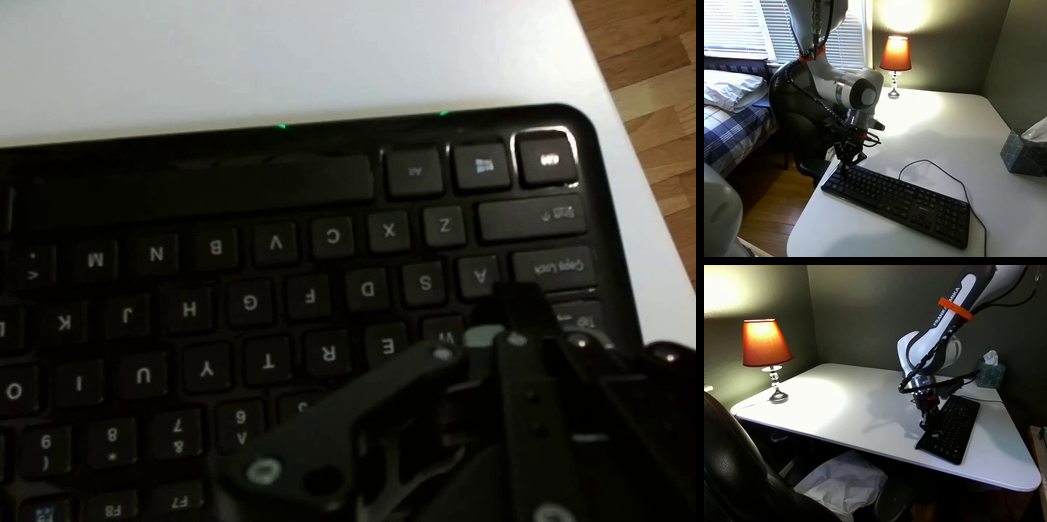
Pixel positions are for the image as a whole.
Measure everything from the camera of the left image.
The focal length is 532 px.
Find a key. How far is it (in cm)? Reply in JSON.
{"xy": [479, 275], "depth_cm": 17.7}
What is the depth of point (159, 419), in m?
0.163
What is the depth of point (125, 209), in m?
0.175
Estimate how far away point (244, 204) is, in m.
0.178
